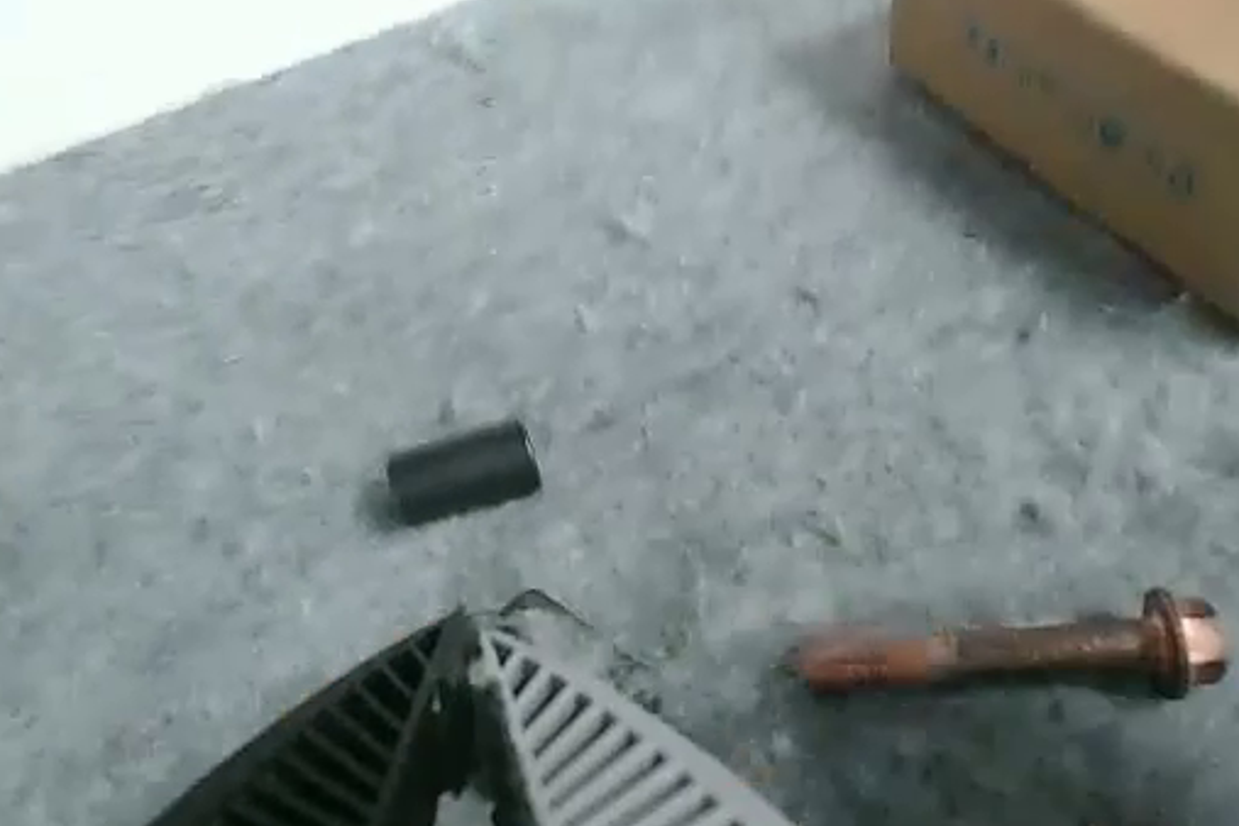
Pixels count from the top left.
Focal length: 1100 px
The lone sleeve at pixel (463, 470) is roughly 1.8 centimetres across.
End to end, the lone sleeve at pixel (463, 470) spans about 3.4 centimetres.
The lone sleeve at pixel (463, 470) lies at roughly 25.5 centimetres from the camera.
